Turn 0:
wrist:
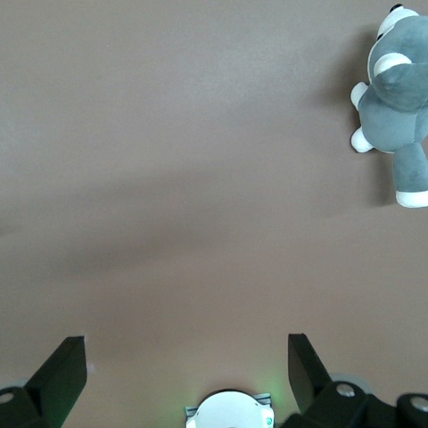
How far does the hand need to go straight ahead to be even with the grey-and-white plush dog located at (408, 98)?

29.8 cm

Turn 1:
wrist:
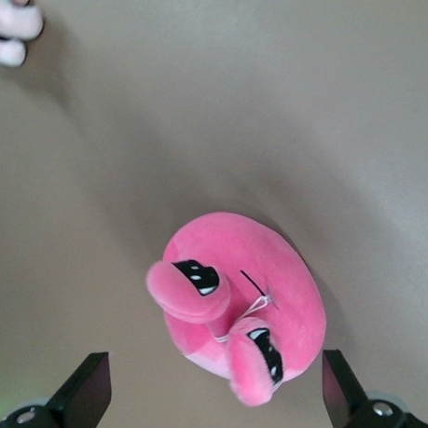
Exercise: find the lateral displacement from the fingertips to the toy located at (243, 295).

Right by 1.5 cm

